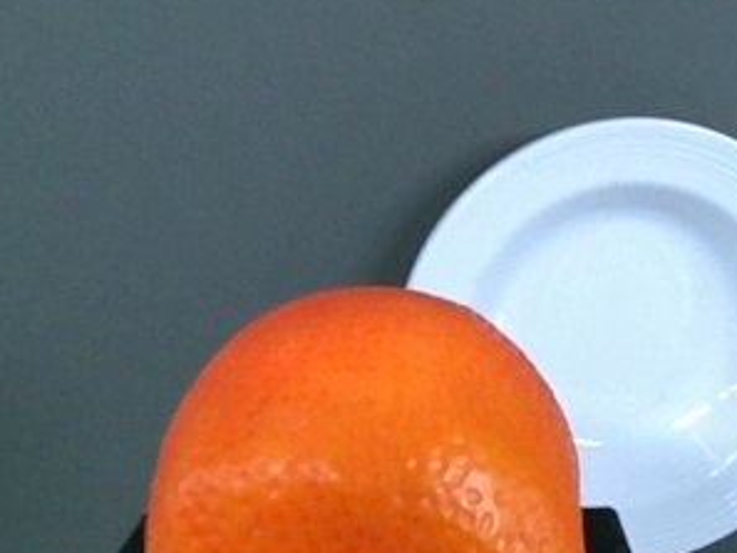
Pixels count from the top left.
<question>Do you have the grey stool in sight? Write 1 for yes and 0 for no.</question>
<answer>0</answer>
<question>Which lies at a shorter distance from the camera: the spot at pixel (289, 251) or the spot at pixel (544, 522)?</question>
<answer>Going with the spot at pixel (544, 522).</answer>
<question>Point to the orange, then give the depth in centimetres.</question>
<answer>(368, 534), 12.5 centimeters</answer>
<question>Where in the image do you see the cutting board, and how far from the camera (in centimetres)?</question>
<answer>I'd need a view that shows the cutting board, and this one doesn't.</answer>
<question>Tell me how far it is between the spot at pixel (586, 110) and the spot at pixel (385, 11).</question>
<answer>Roughly 10.7 centimeters in a straight line.</answer>
